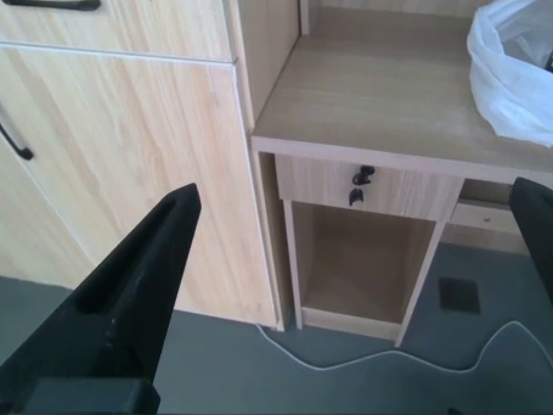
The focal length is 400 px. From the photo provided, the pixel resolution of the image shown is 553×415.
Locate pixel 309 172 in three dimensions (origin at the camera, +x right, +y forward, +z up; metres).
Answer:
(0.049, 0.580, 0.051)

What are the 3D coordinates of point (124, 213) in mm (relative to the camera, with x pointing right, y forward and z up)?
(-267, 736, -11)

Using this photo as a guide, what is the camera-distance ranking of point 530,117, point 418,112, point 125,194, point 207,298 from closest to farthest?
1. point 530,117
2. point 418,112
3. point 125,194
4. point 207,298

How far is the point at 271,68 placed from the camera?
59.6cm

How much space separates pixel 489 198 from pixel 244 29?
41.3cm

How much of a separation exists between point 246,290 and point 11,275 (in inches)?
24.81

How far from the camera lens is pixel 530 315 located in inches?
37.45

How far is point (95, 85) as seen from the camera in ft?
1.794

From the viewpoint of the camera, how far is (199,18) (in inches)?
17.65

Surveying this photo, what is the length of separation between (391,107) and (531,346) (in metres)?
0.740

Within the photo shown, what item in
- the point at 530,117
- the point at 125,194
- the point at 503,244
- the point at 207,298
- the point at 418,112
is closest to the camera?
the point at 530,117

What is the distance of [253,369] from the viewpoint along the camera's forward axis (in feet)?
3.069

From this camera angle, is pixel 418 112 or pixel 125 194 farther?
pixel 125 194

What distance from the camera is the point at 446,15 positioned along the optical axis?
0.733 m

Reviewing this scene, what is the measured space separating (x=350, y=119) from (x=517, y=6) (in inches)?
12.02

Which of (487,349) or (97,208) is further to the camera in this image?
(487,349)

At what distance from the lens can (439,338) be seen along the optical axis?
3.087 feet

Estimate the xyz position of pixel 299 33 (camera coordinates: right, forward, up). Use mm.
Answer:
(43, 718, 312)

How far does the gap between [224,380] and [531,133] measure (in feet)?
2.622

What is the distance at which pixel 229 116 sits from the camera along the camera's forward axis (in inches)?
20.95

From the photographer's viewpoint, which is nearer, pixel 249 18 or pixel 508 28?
pixel 249 18

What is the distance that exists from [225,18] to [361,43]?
1.099 ft

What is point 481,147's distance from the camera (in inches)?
20.00
